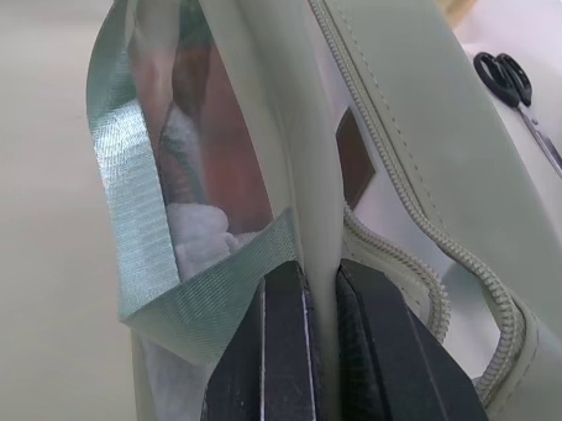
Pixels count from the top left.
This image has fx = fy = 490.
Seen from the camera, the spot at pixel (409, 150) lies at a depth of 12 cm.
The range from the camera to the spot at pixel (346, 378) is 7 cm.
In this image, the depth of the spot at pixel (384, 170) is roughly 12 cm.
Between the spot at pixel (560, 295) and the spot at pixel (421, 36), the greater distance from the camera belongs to the spot at pixel (421, 36).
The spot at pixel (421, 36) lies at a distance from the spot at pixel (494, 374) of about 10 cm.
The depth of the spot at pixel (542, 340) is 9 cm.
